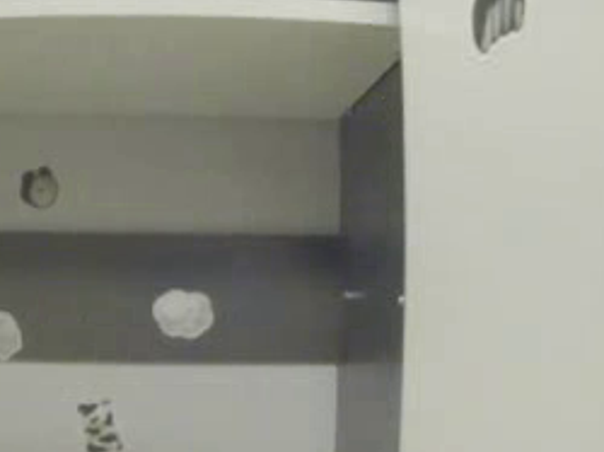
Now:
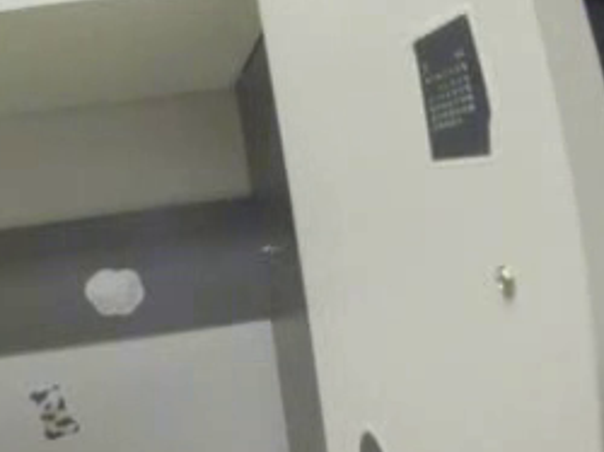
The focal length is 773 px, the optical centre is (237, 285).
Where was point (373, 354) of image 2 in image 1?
out of view
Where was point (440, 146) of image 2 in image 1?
out of view
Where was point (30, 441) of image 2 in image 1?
out of view
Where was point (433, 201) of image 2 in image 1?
out of view
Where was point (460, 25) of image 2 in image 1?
out of view
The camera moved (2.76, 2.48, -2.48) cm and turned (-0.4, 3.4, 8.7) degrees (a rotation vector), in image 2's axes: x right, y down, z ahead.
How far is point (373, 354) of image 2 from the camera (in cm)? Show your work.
Match in image 1: out of view, so can't triangulate
Depth ~ 29.9 cm
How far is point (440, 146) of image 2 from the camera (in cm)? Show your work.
Match in image 1: out of view, so can't triangulate
Depth ~ 20.6 cm
